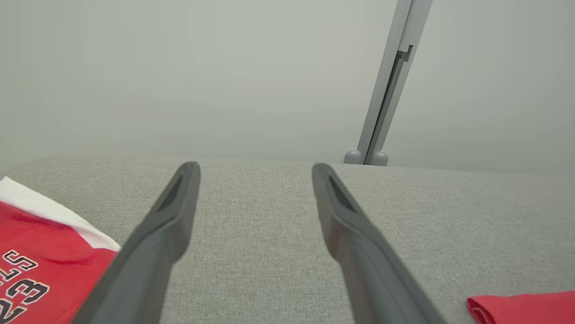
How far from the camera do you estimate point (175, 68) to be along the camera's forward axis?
2.013 ft

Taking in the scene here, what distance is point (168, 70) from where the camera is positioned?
2.016 ft

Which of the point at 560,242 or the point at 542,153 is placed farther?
the point at 542,153

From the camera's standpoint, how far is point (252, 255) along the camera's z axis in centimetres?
27.0

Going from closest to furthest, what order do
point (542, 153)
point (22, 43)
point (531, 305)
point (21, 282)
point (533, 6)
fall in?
point (21, 282)
point (531, 305)
point (22, 43)
point (533, 6)
point (542, 153)

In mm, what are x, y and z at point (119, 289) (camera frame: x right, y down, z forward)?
(-35, 27, 59)

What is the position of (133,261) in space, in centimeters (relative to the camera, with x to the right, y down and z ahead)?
(-3.5, 2.3, 6.5)

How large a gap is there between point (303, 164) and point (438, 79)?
439 mm

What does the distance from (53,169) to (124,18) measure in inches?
13.88

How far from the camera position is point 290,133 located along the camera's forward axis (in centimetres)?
71.8

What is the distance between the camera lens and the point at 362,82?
66.7 cm

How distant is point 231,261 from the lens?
261 mm

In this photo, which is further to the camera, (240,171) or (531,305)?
(240,171)

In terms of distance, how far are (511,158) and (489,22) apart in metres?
0.377

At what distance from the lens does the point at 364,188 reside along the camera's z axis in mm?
394

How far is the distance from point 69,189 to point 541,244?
21.23 inches

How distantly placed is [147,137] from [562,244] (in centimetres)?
75.5

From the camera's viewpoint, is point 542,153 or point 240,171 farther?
point 542,153

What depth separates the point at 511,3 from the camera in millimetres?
600

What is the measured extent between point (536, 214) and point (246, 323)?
15.33 inches

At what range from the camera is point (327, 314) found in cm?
23.1

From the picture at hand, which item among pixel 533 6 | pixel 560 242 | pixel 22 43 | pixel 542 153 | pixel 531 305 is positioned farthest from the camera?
pixel 542 153

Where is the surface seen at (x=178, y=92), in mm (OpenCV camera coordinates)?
(-248, -157, 641)
